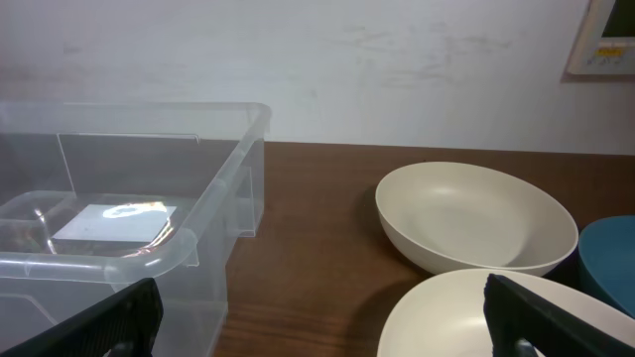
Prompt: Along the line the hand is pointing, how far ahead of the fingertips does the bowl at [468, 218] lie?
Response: 279 millimeters

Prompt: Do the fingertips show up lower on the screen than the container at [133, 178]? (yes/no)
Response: yes

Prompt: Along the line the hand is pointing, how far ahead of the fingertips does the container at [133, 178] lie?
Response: 329 millimeters

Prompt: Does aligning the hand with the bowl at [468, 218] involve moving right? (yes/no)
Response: yes

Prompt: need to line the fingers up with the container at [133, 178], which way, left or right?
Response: left

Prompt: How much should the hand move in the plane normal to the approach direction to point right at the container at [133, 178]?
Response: left by 253 millimeters / down by 115 millimeters

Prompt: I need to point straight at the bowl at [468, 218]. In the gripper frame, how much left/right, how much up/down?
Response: right by 194 millimeters / down by 146 millimeters

